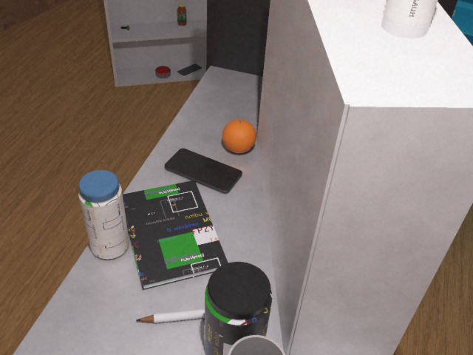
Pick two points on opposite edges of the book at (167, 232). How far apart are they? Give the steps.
True size ≈ 14.7 cm
Edge pixels: (130, 242), (211, 222)
Size in pixels = sqrt((211 - 130)^2 + (242 - 222)^2) = 83 px
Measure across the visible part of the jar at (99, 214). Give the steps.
True size ≈ 6.2 cm
Edge pixels: (84, 218), (124, 209)
Size in pixels = sqrt((124 - 84)^2 + (218 - 209)^2) = 41 px
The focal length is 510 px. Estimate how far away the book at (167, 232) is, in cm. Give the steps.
Depth = focal length * true size / size in pixels = 510 * 14.7 / 83 = 90.3 cm
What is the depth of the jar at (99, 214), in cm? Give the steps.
Depth = focal length * true size / size in pixels = 510 * 6.2 / 41 = 77.1 cm
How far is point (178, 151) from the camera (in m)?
1.064
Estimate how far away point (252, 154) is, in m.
1.083
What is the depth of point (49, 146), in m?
2.402
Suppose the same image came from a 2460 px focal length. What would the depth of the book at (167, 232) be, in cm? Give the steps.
Depth = focal length * true size / size in pixels = 2460 * 14.7 / 83 = 435.7 cm
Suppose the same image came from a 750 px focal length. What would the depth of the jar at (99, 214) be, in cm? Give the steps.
Depth = focal length * true size / size in pixels = 750 * 6.2 / 41 = 113.4 cm
